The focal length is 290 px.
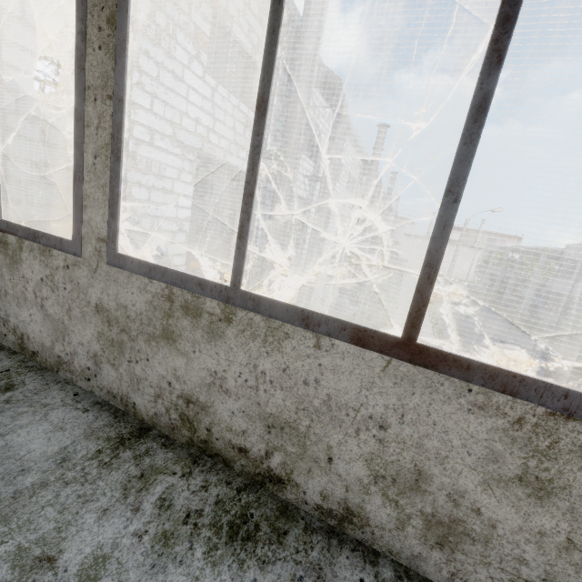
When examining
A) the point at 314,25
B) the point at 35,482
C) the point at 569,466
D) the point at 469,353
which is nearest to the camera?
the point at 569,466

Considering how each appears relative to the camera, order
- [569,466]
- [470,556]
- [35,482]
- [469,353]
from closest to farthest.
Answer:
1. [569,466]
2. [470,556]
3. [35,482]
4. [469,353]

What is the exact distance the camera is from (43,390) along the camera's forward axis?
1675mm

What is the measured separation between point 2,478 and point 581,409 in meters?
2.07

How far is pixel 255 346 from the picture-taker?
1.24 m

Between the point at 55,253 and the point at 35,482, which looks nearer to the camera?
the point at 35,482

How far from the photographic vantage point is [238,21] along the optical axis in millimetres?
6289

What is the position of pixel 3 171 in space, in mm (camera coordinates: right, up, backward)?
(-1757, 730, -1776)

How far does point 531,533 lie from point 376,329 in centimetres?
81

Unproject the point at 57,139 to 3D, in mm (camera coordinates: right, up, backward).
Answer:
(-3103, 2014, -3871)

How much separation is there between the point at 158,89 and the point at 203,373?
18.4 feet

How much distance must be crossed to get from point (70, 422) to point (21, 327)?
88cm

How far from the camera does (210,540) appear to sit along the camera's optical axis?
109cm

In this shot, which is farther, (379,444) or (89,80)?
(89,80)

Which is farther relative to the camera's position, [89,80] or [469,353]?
[469,353]

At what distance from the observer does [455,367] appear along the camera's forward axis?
963 mm

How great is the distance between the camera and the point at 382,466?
1108 mm

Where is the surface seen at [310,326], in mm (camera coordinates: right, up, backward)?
(76, -140, -1137)

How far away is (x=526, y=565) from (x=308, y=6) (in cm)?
980

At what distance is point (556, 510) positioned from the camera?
0.91 metres

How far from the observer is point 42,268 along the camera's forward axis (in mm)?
1735

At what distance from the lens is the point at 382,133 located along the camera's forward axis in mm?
18938

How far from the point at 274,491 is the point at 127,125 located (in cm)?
182
